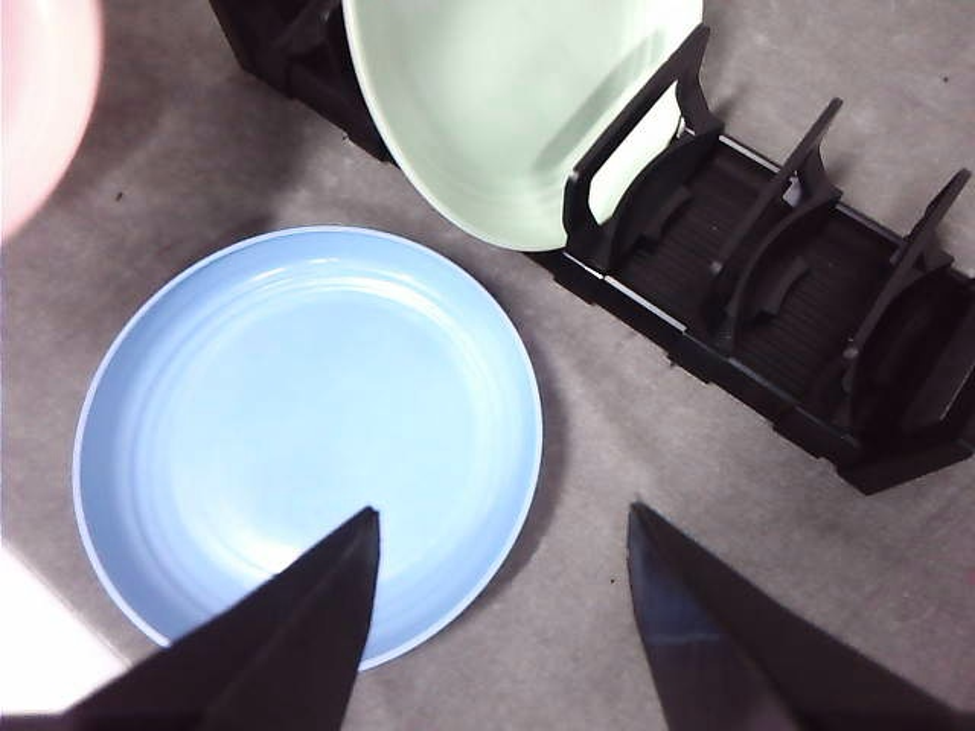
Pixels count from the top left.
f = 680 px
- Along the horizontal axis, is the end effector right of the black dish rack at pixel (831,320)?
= Nope.
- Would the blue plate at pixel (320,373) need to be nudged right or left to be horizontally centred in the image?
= right
